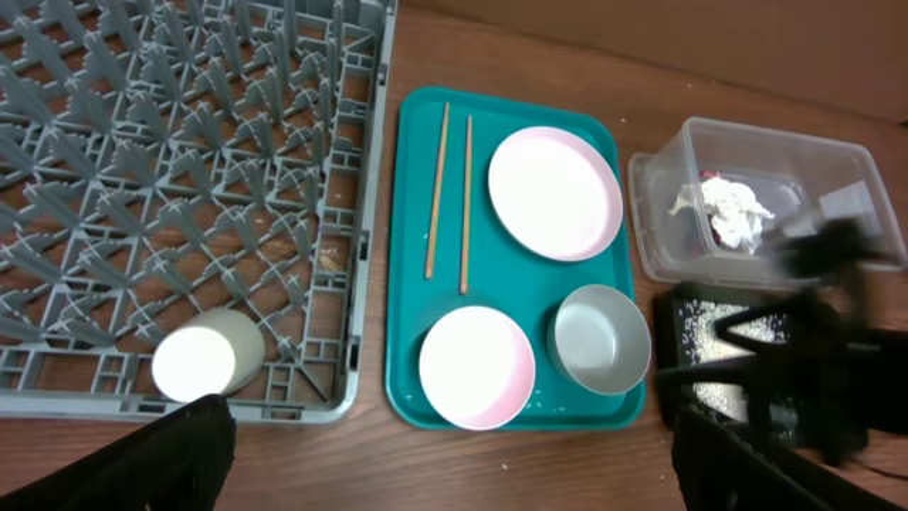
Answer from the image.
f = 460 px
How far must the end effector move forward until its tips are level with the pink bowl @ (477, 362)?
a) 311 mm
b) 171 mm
a
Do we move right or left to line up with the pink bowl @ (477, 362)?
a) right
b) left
a
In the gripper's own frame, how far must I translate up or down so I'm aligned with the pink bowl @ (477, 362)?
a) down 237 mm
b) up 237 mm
a
